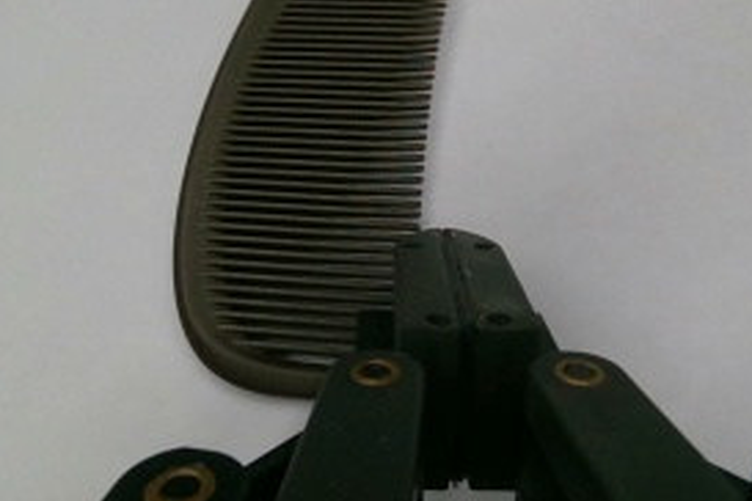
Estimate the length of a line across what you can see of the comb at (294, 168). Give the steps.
True size ≈ 5.1 cm
Edges: (191, 154), (420, 187)
Size in the image = √((420 − 191)² + (187 − 154)²) = 231 px
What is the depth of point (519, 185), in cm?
12.3
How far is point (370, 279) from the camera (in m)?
0.108
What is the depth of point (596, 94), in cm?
13.0
